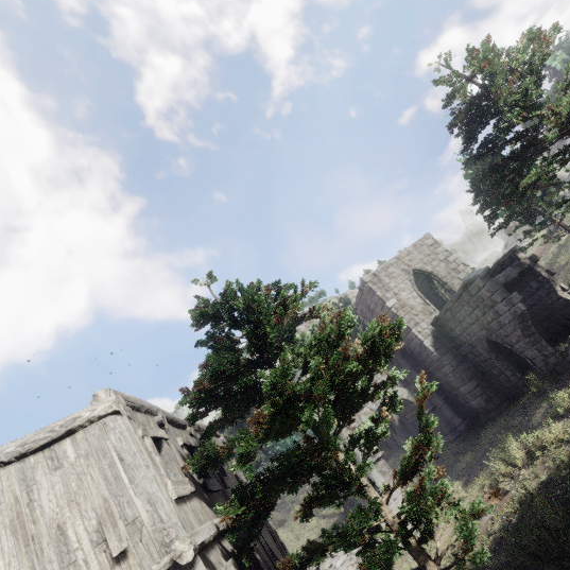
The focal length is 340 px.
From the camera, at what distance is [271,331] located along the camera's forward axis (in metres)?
7.72

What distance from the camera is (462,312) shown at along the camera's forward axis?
16.7m

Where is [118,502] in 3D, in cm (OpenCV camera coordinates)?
(-258, 335, 551)

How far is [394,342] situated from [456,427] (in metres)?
15.5

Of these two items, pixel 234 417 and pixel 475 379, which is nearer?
pixel 234 417

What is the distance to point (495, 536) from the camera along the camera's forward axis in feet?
34.5

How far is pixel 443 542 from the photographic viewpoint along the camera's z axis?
41.8 feet

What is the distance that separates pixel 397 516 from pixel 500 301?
10373mm

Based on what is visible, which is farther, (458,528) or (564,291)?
(564,291)

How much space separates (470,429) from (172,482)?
17713mm

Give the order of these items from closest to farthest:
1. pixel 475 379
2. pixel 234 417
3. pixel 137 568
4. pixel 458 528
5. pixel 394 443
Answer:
1. pixel 137 568
2. pixel 458 528
3. pixel 234 417
4. pixel 475 379
5. pixel 394 443

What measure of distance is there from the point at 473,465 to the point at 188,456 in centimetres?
1291

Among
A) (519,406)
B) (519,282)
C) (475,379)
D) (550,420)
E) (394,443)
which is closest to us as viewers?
(550,420)

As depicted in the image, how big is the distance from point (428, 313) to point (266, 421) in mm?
15530

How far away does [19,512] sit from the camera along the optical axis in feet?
18.3

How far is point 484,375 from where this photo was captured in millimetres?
17999

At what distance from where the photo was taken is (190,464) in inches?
281

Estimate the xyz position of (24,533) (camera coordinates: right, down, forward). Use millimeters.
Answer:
(-3933, 3736, 5421)

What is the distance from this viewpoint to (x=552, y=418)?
1225 centimetres

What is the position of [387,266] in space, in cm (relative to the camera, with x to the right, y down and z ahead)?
(656, -121, 2152)

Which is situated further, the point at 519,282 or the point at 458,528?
the point at 519,282

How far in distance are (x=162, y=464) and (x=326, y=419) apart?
313cm

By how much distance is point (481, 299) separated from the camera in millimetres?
15101
